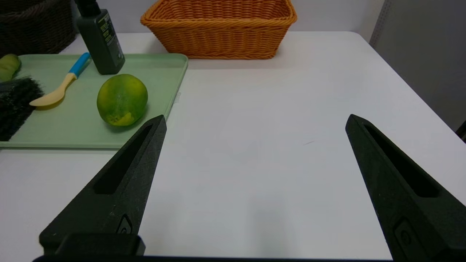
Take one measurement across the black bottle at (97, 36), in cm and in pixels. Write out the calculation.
Actual size ~ 5.5 cm
Edge pixels: (84, 41), (114, 30)
Apparent size = sqrt((114 - 84)**2 + (41 - 30)**2) = 32 px
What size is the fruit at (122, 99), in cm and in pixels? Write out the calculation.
Actual size ~ 6.9 cm
Edge pixels: (122, 74), (122, 125)
Apparent size = 125 - 74 = 51 px
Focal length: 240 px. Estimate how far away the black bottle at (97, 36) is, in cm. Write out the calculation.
Depth = focal length * actual size / apparent size = 240 * 5.5 / 32 = 41.2 cm
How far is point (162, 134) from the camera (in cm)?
11.3
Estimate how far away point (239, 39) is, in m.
0.446
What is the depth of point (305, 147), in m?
0.304
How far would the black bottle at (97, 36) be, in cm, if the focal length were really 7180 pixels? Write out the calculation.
Depth = focal length * actual size / apparent size = 7180 * 5.5 / 32 = 1234.1 cm
